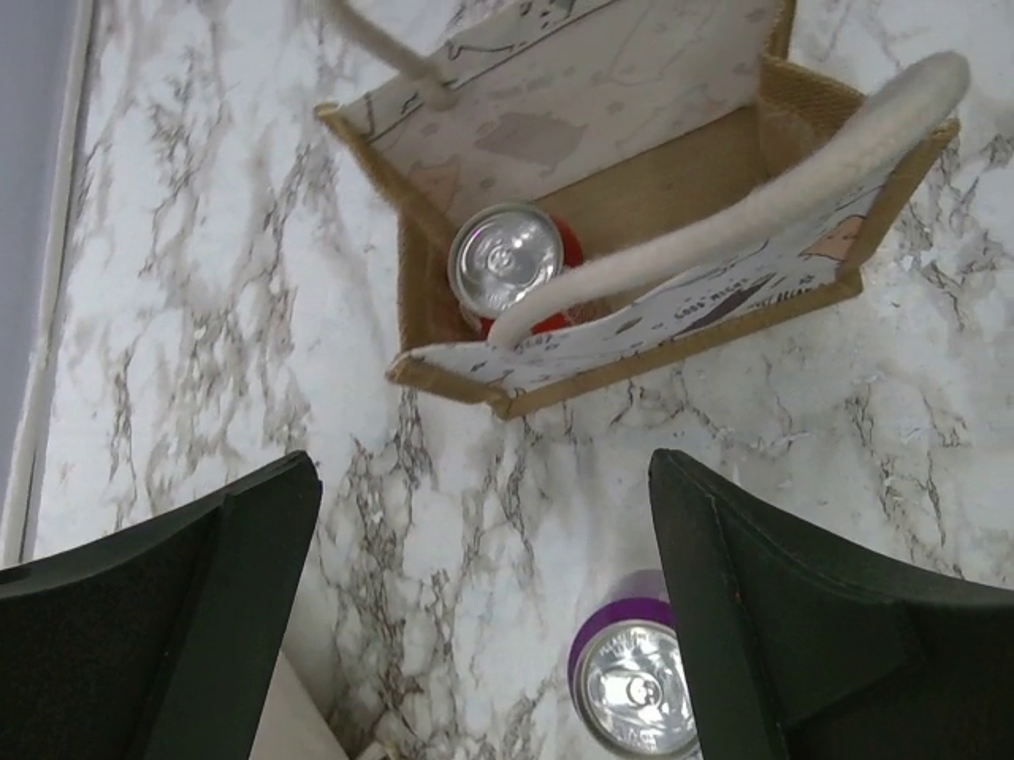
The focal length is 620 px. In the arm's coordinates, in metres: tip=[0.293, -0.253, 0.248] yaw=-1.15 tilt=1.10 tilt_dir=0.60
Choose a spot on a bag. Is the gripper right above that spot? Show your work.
Bag: at (726, 186)
Going straight down, the gripper lands at: (622, 492)
Offset right in the picture ~ 0.070 m
Offset up in the picture ~ 0.177 m
Picture right, in the arm's axes = (cos(yaw), sin(yaw)) = (cos(-1.15), sin(-1.15)) = (0.408, -0.913)
Picture up, in the arm's axes = (-sin(yaw), cos(yaw)) = (0.913, 0.408)
Move = offset right * picture right + offset up * picture up = 0.070 * (0.408, -0.913) + 0.177 * (0.913, 0.408) = (0.190, 0.008) m
Target = tip + move = (0.293, -0.253) + (0.190, 0.008) = (0.483, -0.245) m
Length of the move = sqrt(0.190**2 + 0.008**2) = 0.190 m
Lined up (within 0.02 m)? 0.190 >= 0.02, so no
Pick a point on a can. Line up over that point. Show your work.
Can: at (512, 246)
Going straight down, the gripper lands at: (622, 492)
Offset right in the picture ~ -0.027 m
Offset up in the picture ~ 0.105 m
Picture right, in the arm's axes = (cos(yaw), sin(yaw)) = (cos(-1.15), sin(-1.15)) = (0.408, -0.913)
Picture up, in the arm's axes = (-sin(yaw), cos(yaw)) = (0.913, 0.408)
Move = offset right * picture right + offset up * picture up = -0.027 * (0.408, -0.913) + 0.105 * (0.913, 0.408) = (0.085, 0.067) m
Target = tip + move = (0.293, -0.253) + (0.085, 0.067) = (0.378, -0.186) m
Length of the move = sqrt(0.085**2 + 0.067**2) = 0.108 m
Lined up before the move (within 0.02 m)? 0.108 >= 0.02, so no
